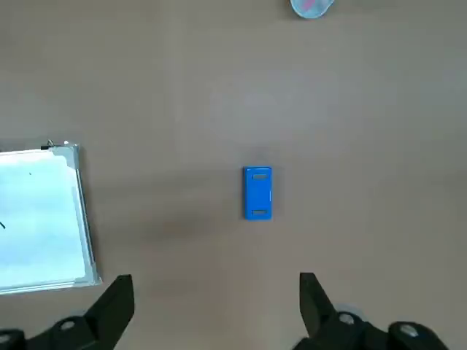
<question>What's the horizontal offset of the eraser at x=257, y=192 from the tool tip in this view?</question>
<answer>5.3 centimeters right</answer>
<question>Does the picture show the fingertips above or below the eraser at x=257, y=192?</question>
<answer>Below</answer>
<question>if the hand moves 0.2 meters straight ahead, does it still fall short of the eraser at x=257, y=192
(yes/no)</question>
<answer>Yes</answer>
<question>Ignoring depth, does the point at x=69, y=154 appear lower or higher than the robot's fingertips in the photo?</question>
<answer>Higher</answer>
